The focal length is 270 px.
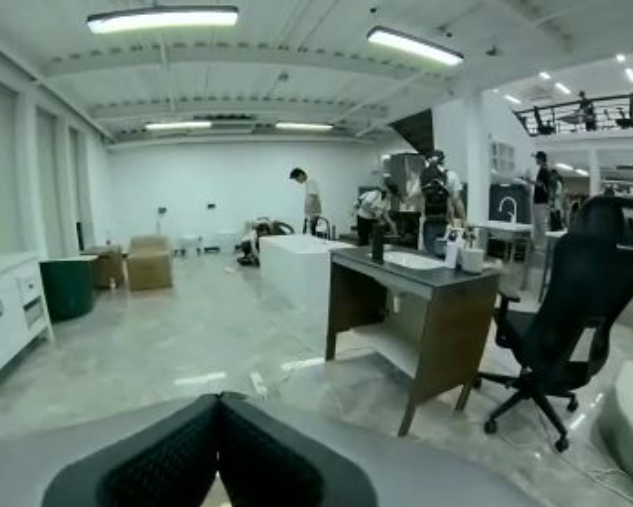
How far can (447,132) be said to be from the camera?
4801mm

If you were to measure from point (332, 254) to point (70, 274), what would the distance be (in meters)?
2.413

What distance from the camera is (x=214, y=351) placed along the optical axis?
1877 mm

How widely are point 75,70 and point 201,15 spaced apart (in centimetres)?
179.1

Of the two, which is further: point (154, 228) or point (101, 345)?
point (154, 228)

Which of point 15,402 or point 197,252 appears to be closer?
point 15,402

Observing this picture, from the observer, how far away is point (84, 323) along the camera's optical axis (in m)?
1.964

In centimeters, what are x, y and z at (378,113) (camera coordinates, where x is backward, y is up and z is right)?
(-552.0, 279.6, 137.6)

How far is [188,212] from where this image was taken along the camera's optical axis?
4.928 meters

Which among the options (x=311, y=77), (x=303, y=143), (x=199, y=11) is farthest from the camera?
(x=303, y=143)

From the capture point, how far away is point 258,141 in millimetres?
5234

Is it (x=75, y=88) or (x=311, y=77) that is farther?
(x=311, y=77)

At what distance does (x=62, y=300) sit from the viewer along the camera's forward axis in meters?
1.895

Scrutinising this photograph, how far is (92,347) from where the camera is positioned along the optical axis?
1.624 m

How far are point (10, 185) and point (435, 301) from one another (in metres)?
3.723

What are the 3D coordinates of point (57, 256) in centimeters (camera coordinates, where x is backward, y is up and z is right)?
(-270.1, -3.3, -351.3)

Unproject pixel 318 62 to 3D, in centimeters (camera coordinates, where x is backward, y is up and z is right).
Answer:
(-320.9, 240.5, 15.8)

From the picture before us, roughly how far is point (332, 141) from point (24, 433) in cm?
623.2

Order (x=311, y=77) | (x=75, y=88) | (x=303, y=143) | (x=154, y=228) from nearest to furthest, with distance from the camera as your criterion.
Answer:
(x=75, y=88) → (x=311, y=77) → (x=154, y=228) → (x=303, y=143)

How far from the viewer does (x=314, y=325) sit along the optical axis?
243.7 cm

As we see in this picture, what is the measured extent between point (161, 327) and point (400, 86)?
4713 millimetres

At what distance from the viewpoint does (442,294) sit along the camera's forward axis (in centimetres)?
110.5

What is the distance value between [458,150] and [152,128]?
17.817ft
